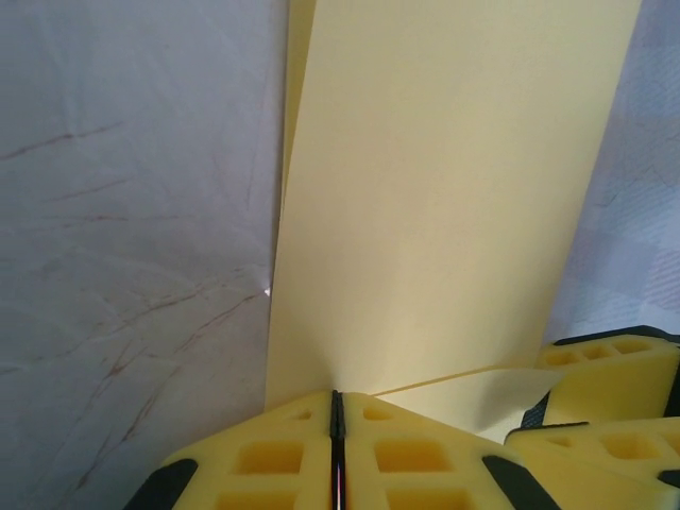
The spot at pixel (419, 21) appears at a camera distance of 7.4 cm.
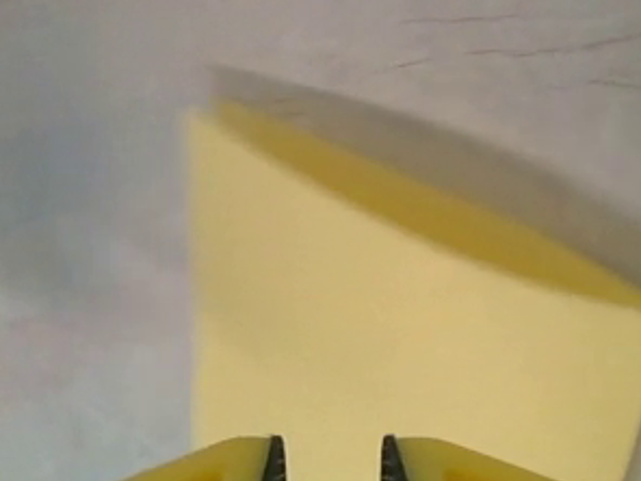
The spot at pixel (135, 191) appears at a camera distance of 19.7 cm.
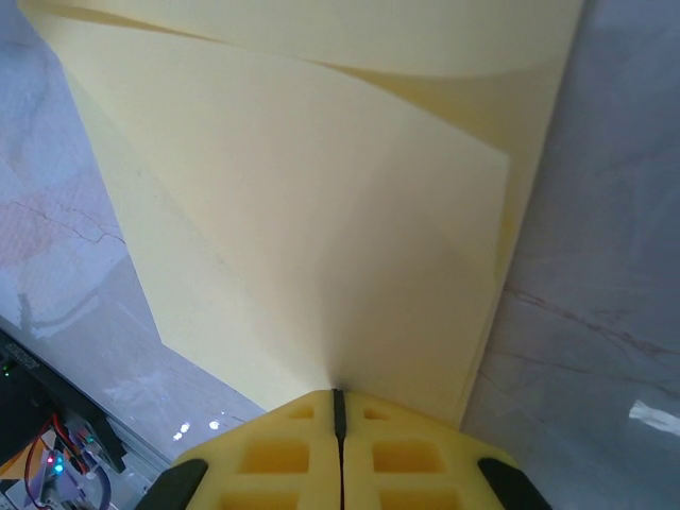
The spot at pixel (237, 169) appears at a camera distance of 7.3 cm.
